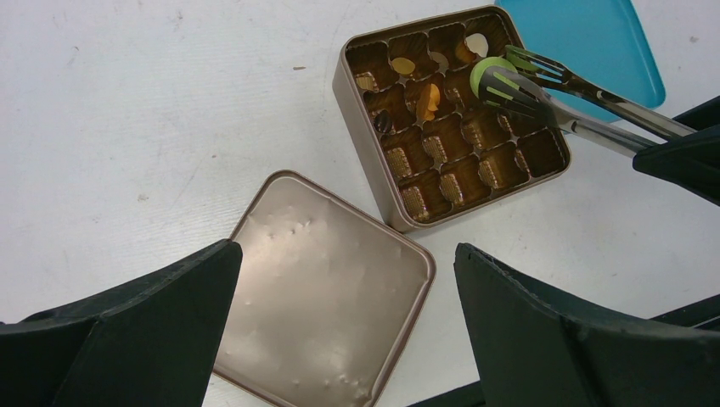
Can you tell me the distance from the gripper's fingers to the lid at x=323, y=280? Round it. 8 in.
